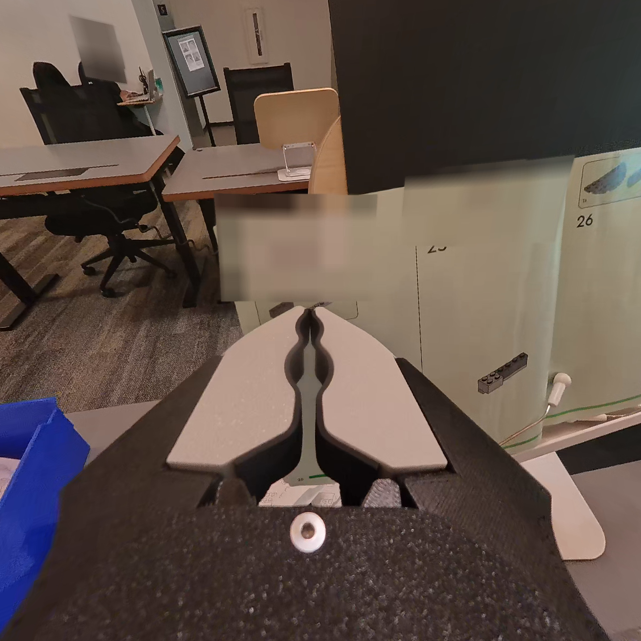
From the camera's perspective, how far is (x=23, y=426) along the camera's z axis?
13.08 inches

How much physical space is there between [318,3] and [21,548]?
273.17 inches

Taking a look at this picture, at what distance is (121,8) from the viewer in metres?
2.86

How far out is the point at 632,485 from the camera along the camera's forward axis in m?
0.34

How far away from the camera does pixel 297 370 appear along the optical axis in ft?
0.34

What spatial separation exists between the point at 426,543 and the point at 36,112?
9.014 ft

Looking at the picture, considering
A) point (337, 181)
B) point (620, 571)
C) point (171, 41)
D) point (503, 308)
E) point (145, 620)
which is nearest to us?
point (145, 620)

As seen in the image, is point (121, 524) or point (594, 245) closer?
point (121, 524)

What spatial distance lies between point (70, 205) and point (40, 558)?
4.718 feet

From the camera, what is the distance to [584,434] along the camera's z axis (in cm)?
21.1

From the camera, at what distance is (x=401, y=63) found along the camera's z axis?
13.3cm

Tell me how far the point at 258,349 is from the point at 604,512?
17.70 inches

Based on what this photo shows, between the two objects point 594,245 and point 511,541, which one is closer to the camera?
point 511,541

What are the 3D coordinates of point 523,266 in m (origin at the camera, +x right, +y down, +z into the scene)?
(0.108, -0.028, 0.160)

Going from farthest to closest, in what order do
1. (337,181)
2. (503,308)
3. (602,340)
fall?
(602,340) → (503,308) → (337,181)

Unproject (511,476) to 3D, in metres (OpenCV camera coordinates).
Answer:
(0.041, 0.034, 0.062)

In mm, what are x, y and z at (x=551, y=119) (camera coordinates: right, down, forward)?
(116, -100, 154)

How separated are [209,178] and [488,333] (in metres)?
1.48

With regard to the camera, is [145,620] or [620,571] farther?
[620,571]

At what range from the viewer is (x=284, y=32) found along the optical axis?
505.7 centimetres

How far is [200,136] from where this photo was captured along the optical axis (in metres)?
4.52

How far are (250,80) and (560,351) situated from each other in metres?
2.35

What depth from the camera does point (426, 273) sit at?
0.503 ft
